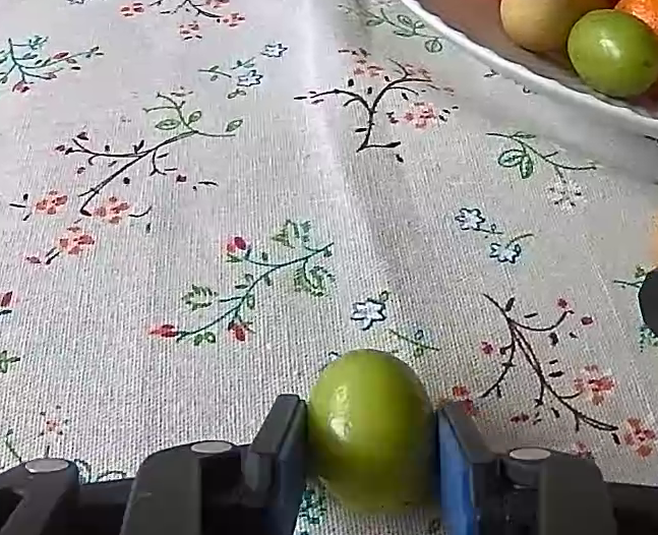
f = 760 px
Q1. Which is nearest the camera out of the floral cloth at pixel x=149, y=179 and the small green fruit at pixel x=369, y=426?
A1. small green fruit

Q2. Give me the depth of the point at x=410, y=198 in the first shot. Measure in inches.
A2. 8.2

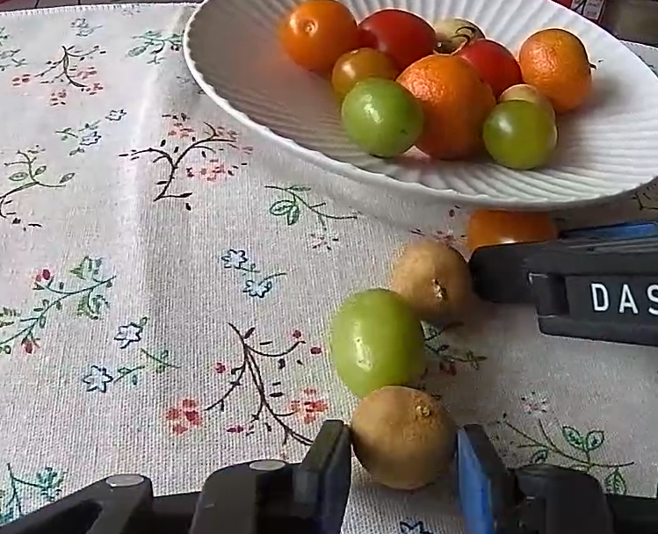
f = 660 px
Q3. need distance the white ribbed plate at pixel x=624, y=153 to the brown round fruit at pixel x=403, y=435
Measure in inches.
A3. 5.9

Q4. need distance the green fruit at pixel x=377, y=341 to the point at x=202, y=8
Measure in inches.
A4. 6.4

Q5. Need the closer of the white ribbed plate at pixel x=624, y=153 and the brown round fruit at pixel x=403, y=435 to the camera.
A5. brown round fruit

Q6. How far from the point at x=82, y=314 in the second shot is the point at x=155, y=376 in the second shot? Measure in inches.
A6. 1.3

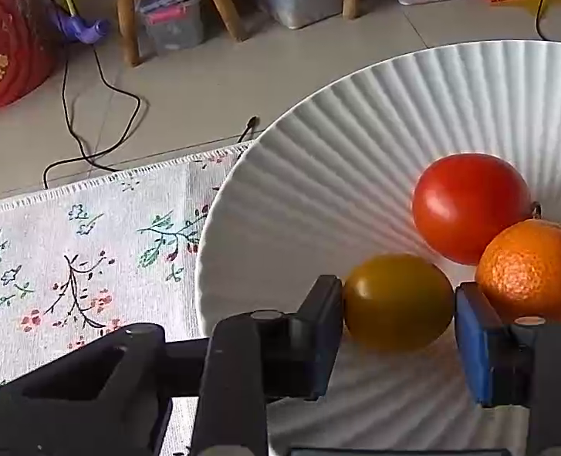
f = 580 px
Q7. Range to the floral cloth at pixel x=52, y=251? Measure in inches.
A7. 9.6

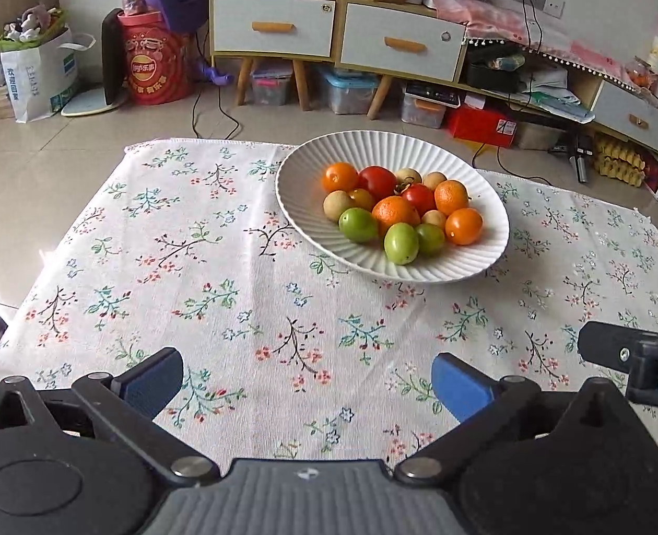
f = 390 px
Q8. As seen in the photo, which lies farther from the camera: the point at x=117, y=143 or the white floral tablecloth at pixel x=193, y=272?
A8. point at x=117, y=143

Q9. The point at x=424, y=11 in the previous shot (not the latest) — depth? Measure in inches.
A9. 38.9

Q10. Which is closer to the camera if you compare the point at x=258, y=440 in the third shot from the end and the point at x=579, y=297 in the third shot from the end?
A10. point at x=579, y=297 in the third shot from the end

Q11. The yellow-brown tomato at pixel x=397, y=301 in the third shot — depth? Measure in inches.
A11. 5.4

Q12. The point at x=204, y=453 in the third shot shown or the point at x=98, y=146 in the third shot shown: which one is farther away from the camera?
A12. point at x=98, y=146 in the third shot shown

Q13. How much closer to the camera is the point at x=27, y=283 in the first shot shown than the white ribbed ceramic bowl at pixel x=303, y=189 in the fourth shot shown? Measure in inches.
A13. 5.4

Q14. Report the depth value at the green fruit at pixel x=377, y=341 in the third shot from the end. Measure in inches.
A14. 6.6

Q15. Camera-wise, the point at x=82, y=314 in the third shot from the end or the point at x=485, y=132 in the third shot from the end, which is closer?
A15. point at x=82, y=314 in the third shot from the end

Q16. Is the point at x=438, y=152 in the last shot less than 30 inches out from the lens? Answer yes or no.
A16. yes

